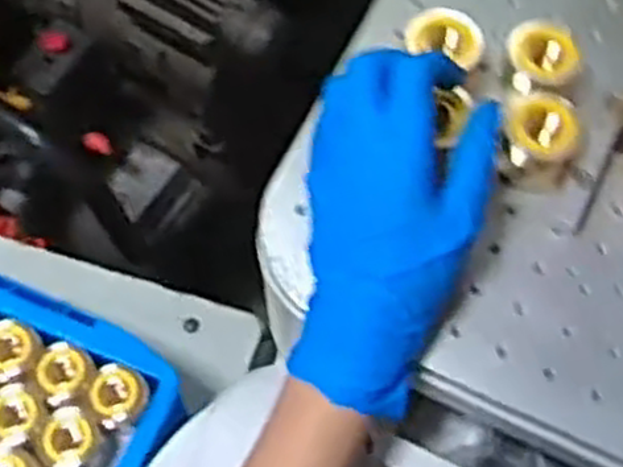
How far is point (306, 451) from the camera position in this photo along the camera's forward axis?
42.8cm

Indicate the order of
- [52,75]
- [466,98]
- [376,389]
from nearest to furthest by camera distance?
[376,389], [466,98], [52,75]

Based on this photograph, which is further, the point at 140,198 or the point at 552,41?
the point at 140,198

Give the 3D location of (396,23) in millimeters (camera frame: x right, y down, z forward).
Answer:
(49, -121, 560)

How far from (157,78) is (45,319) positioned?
0.336 meters

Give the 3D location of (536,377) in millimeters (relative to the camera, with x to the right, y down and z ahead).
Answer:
(111, 71, 475)

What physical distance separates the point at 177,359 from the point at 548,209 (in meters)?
0.388

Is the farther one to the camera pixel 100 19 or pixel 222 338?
pixel 100 19

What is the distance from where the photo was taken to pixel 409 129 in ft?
1.448

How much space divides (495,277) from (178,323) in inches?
14.63

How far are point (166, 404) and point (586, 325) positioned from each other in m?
0.310

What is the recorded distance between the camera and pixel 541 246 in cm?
50.1

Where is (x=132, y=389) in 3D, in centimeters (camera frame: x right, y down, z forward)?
(-12.2, 10.7, 66.6)

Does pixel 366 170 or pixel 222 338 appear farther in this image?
pixel 222 338

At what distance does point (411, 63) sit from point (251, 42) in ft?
1.372

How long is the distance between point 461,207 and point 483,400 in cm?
9.8

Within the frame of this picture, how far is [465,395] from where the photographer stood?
1.556 ft

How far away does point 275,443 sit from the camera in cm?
43.9

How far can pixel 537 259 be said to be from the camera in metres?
0.500

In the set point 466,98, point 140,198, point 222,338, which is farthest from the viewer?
point 140,198

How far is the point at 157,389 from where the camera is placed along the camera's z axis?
67.1 cm

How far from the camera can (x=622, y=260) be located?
0.500 m

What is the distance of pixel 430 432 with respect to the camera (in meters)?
0.550
